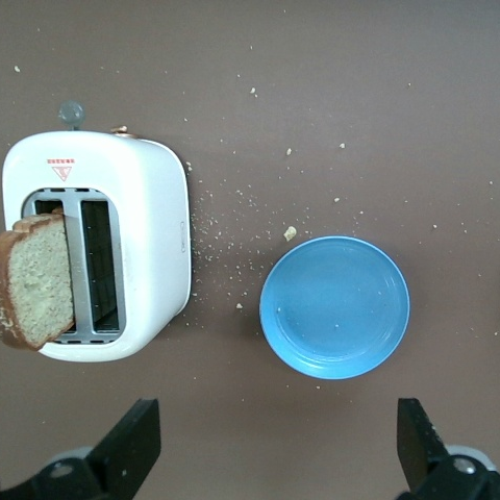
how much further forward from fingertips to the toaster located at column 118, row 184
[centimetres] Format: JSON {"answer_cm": 20.5}
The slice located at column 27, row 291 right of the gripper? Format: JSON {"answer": false}
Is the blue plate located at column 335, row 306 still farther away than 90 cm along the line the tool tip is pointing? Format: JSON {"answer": false}
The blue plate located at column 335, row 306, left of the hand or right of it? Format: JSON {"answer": "right"}
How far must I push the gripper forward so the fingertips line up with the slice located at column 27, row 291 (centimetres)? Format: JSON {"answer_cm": 15.8}
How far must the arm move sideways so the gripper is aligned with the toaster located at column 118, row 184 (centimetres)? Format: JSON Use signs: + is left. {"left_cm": 15.8}
